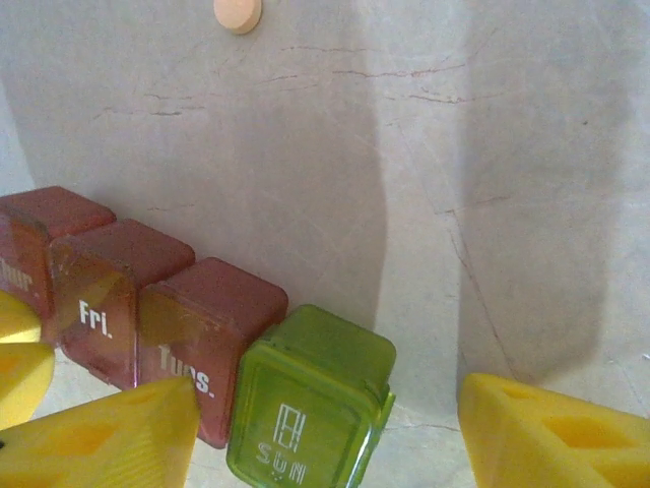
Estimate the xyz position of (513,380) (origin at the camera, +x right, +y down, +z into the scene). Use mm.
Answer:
(43, 30, 88)

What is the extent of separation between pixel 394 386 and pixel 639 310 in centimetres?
5.4

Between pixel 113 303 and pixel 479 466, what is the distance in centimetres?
8.9

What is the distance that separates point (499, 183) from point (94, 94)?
115 mm

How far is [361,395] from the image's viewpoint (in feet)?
0.24

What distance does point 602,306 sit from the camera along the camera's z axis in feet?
0.26

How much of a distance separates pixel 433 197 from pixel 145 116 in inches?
3.27

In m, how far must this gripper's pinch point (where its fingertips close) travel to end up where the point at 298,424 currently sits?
0.01

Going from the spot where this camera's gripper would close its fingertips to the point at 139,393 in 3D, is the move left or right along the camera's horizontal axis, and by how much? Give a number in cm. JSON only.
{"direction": "left", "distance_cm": 3.8}

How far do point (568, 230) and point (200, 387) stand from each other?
3.37 inches

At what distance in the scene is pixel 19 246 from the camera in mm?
102

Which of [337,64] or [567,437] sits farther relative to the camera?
[337,64]

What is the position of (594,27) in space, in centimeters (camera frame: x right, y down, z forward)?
(5.2, -4.1, 7.4)

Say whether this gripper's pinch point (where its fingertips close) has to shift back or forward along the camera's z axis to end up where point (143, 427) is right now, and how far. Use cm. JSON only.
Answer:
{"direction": "back", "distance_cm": 2.5}

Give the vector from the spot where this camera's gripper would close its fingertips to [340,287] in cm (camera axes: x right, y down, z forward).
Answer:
(0.4, -2.5, 0.7)

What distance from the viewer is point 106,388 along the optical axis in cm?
13.4

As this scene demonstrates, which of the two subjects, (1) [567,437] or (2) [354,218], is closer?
(1) [567,437]

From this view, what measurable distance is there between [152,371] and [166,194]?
4.9 cm

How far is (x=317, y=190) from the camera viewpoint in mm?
98

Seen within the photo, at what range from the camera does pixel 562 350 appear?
0.08 m

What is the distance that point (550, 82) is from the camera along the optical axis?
0.256 feet

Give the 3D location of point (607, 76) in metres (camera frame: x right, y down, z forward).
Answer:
(0.054, -0.032, 0.075)

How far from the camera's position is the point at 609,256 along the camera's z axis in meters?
0.08

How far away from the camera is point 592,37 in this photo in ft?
0.24

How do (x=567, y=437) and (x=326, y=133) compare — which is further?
(x=326, y=133)
